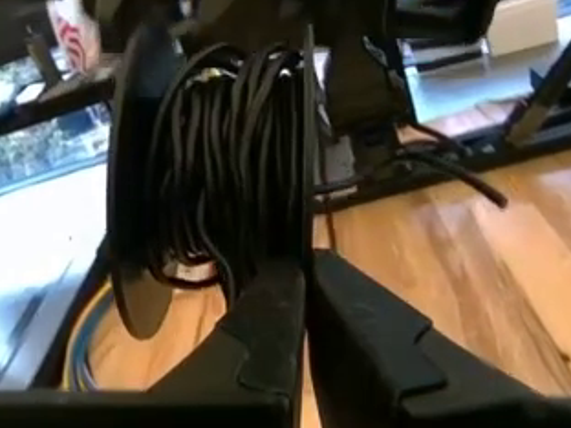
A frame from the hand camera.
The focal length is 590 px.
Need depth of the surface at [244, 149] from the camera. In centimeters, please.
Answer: 11.8 cm
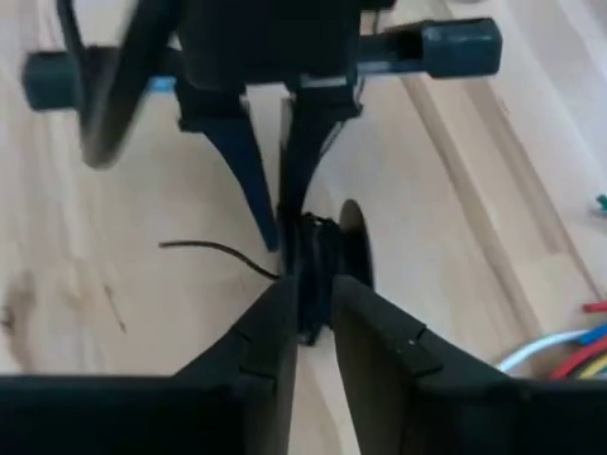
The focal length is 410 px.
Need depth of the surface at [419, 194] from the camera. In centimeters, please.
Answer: 23.9 cm
